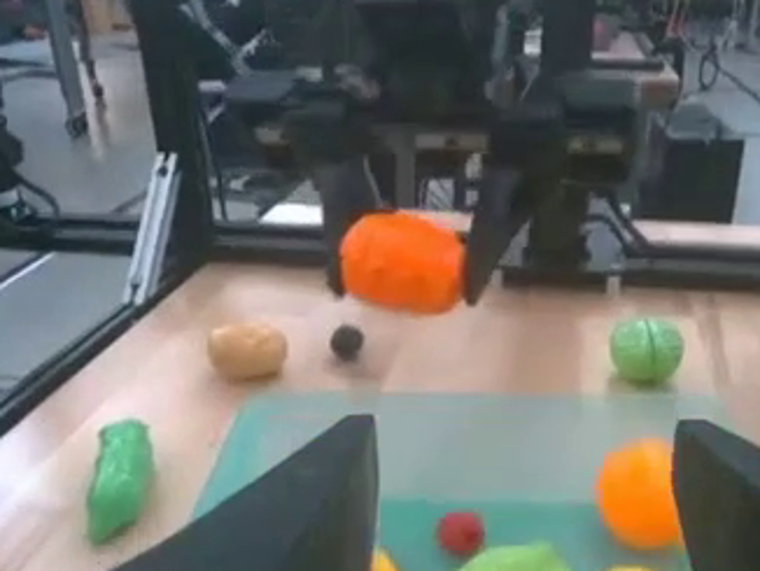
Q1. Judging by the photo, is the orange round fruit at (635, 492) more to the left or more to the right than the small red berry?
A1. right

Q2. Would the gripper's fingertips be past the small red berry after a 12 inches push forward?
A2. yes

